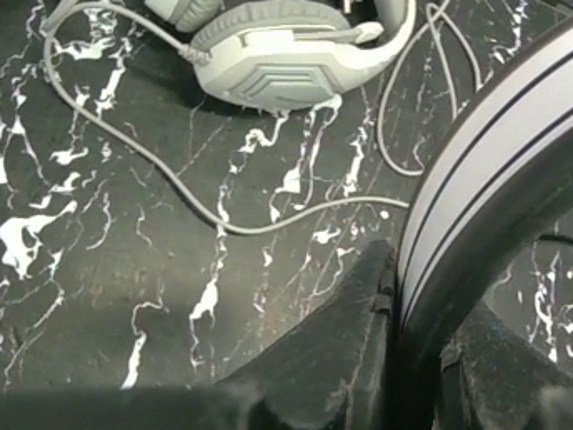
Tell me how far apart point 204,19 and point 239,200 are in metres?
0.14

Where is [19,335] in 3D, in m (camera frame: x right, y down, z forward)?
(-0.165, 0.075, 0.498)

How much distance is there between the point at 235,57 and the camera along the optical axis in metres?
0.48

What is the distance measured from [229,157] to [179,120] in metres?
0.04

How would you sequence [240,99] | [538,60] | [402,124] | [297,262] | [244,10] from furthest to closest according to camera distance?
[402,124] > [297,262] > [240,99] > [244,10] > [538,60]

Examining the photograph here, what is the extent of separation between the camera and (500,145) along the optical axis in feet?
0.31

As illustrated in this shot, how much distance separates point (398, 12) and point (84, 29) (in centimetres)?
23.3

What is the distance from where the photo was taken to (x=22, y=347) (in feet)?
1.63

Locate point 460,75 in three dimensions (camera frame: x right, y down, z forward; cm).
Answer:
(15.6, -12.5, 62.5)

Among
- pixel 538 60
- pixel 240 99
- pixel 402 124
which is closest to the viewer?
pixel 538 60

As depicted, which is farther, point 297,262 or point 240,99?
point 297,262

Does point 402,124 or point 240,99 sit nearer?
point 240,99

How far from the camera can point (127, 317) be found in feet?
1.70

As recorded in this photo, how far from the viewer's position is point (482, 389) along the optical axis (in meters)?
0.07

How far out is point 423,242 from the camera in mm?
105

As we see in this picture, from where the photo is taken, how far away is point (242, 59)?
1.566 ft

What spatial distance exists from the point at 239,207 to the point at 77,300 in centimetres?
12.5

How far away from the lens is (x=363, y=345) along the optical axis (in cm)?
9.2

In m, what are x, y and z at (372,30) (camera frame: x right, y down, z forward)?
(0.062, -0.133, 0.512)

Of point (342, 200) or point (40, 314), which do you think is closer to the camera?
point (40, 314)

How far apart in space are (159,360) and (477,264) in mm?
450

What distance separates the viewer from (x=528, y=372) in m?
0.08
